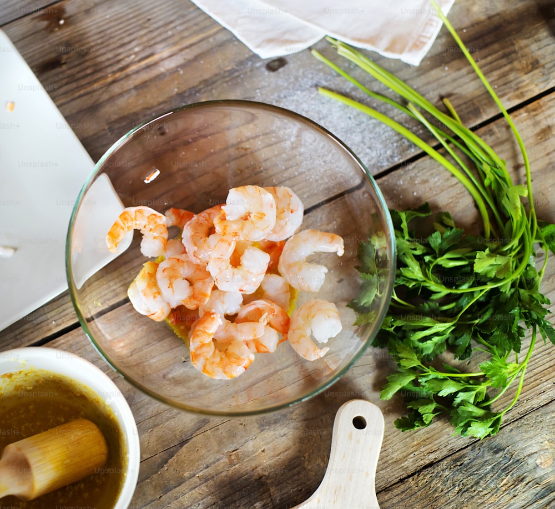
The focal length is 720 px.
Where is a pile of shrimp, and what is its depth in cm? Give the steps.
Position in the image: (234, 277)
Edge pixels: (107, 237), (337, 310)
Apparent size = √((337 - 107)² + (310 - 237)²) = 241 px
True size ≈ 16.1 cm
Distance from the camera = focal length × true size / apparent size = 720 × 16.1 / 241 = 48.1 cm
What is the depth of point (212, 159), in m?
0.544
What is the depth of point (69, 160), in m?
0.528
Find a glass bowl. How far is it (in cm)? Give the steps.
Position in the image: (199, 185)
Edge pixels: (104, 358), (339, 140)
Apparent size = √((339 - 104)² + (358 - 140)²) = 321 px
True size ≈ 22.8 cm
Distance from the camera = focal length × true size / apparent size = 720 × 22.8 / 321 = 51.1 cm
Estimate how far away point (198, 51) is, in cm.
56.1
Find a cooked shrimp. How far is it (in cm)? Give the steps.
Position in the image: (219, 354)
Edge pixels: (192, 325), (240, 374)
Apparent size = √((240 - 192)² + (374 - 325)²) = 69 px
True size ≈ 4.4 cm
Distance from the camera = focal length × true size / apparent size = 720 × 4.4 / 69 = 45.9 cm
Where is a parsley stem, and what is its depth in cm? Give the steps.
Position in the image: (422, 146)
Edge pixels: (320, 87), (488, 217)
Apparent size = √((488 - 320)² + (217 - 87)²) = 212 px
True size ≈ 16.1 cm
Distance from the camera = focal length × true size / apparent size = 720 × 16.1 / 212 = 54.7 cm
